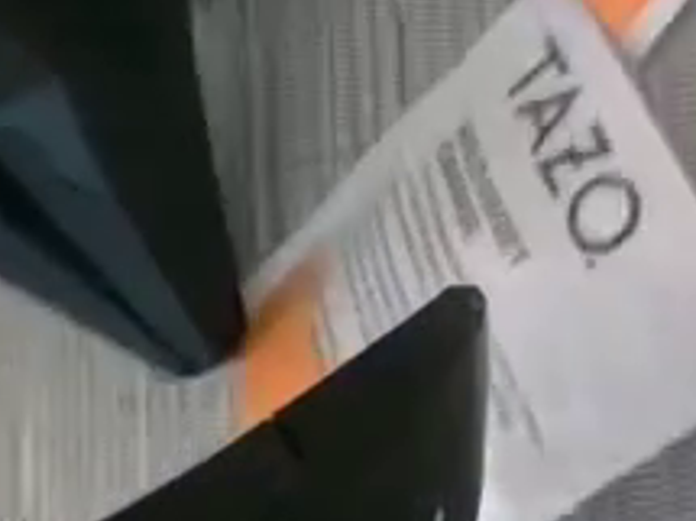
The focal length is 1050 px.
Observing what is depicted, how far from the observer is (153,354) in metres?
0.167

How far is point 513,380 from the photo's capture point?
140 mm

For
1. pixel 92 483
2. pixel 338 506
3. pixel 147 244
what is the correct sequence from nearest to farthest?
pixel 338 506
pixel 147 244
pixel 92 483

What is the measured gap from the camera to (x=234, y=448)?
0.250 ft

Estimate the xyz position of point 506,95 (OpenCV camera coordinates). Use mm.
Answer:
(22, -23, 144)

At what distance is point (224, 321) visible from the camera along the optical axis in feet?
0.540

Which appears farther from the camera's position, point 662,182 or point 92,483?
point 92,483

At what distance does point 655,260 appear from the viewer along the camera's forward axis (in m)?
0.128

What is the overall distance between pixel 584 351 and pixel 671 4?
1.83 inches

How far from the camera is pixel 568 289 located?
0.135 metres

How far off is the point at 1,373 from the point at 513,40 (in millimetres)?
125

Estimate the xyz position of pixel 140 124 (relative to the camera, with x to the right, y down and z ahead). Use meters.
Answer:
(-0.027, -0.018, 0.148)

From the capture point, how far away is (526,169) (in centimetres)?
14.1

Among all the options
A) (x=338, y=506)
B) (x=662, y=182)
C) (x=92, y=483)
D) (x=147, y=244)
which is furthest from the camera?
(x=92, y=483)

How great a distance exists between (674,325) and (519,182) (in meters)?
0.030

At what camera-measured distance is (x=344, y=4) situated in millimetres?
165

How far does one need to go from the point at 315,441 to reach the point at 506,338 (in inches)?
2.74

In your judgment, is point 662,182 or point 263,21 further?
point 263,21

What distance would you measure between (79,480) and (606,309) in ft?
0.356

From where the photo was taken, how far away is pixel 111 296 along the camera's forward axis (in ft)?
0.530

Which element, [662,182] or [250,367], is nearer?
[662,182]

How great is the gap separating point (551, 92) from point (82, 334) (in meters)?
0.102

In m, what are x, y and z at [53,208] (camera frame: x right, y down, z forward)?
(-0.037, -0.007, 0.147)
